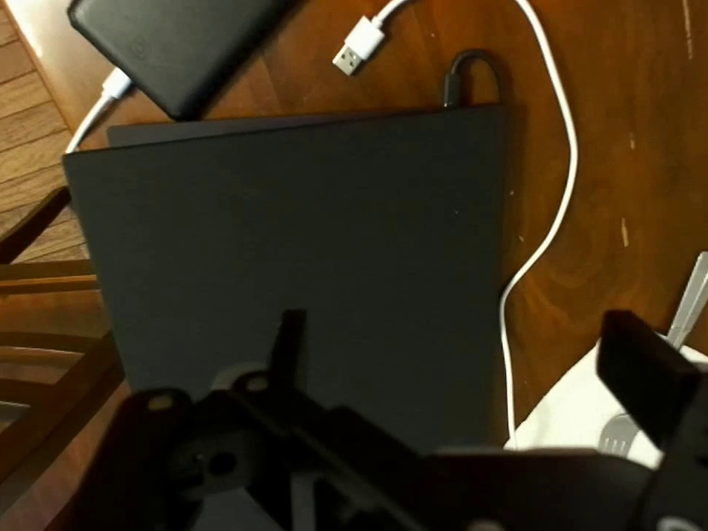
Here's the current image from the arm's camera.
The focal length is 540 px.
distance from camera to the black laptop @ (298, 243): 29.1 centimetres
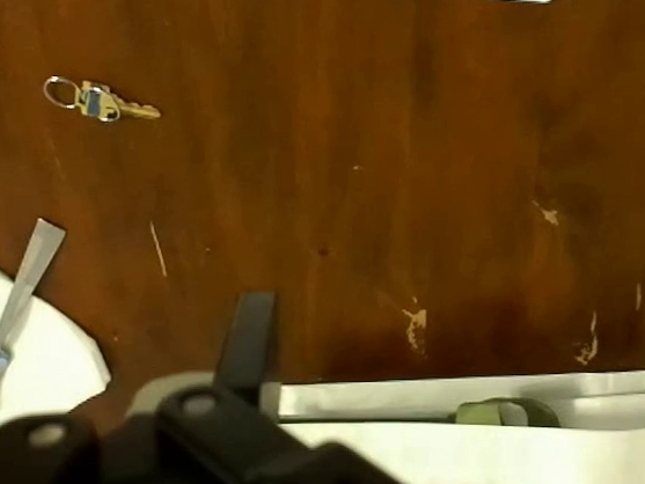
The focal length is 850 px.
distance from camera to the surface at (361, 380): 63.0 centimetres
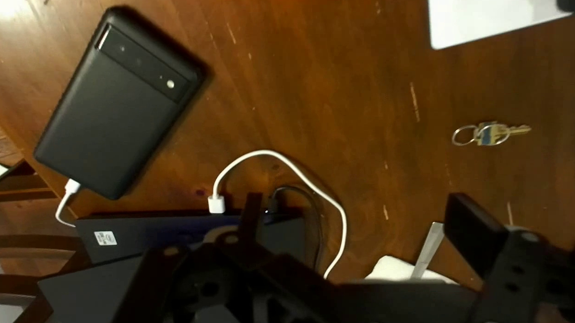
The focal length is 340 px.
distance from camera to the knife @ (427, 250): 36.9 centimetres
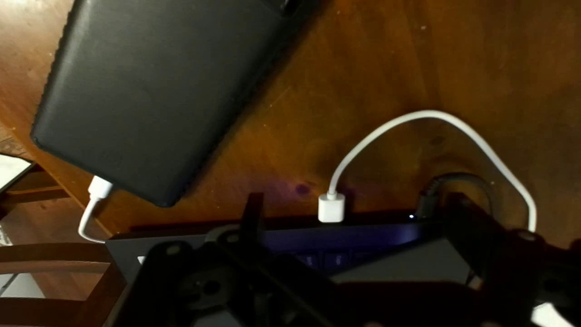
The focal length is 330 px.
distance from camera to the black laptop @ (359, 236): 19.7 centimetres
